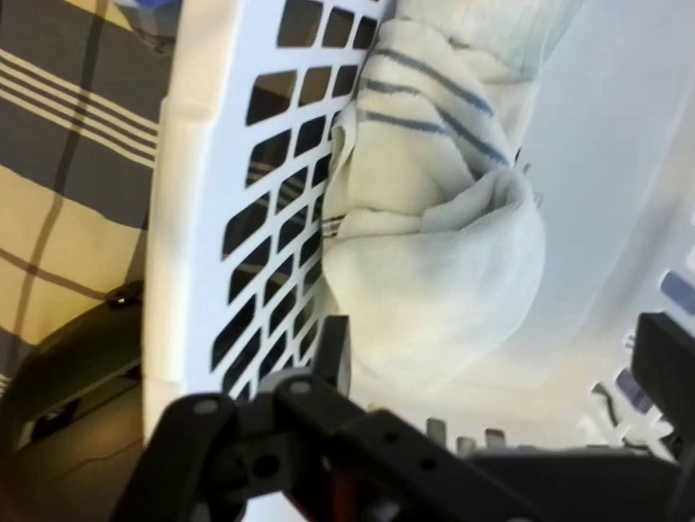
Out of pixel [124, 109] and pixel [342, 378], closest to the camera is pixel [342, 378].
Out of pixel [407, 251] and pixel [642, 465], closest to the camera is pixel [642, 465].
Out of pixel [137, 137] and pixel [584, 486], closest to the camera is pixel [584, 486].
